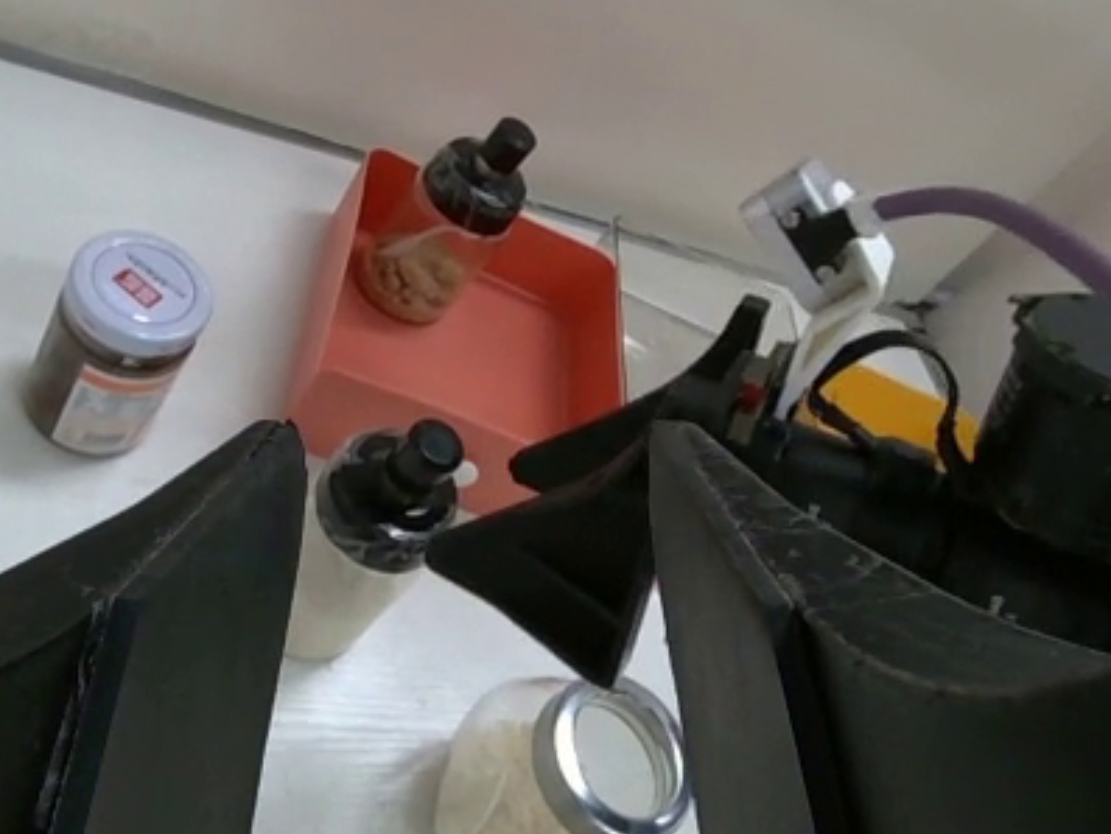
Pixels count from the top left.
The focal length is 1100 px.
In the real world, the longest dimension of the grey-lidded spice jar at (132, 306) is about 11 cm.
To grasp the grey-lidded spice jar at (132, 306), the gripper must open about 6 cm.
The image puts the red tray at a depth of 71 cm.
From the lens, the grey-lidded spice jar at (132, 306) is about 46 cm away.
